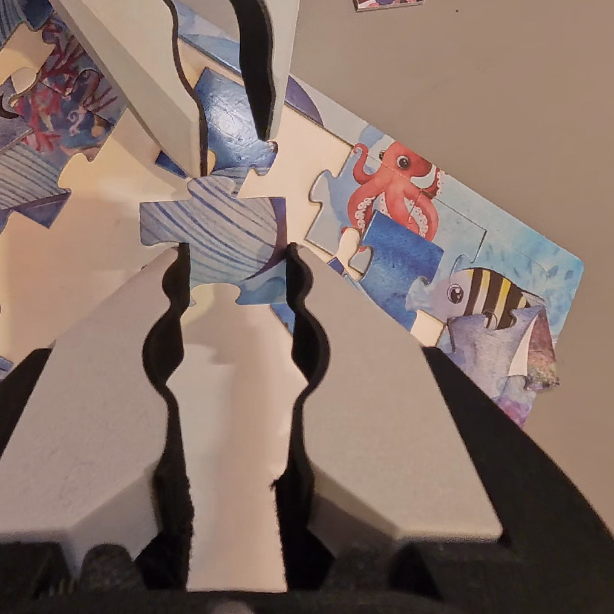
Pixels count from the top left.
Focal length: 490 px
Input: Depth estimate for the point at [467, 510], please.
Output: Around 70 millimeters.
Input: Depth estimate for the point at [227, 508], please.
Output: Around 173 millimeters.
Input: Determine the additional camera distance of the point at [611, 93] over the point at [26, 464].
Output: Around 191 millimeters.
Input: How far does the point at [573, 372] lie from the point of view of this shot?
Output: Around 229 millimeters.
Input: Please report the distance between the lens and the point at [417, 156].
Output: Around 218 millimeters.
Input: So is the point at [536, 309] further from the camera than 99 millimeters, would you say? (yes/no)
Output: Yes.
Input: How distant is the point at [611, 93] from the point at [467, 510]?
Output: Around 258 millimeters.
